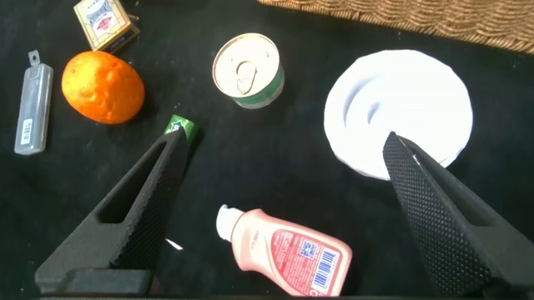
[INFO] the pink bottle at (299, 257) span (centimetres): 11.0
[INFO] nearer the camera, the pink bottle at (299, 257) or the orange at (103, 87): pink bottle
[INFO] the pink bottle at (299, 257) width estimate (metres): 0.046
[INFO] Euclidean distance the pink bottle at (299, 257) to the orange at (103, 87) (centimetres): 24.2
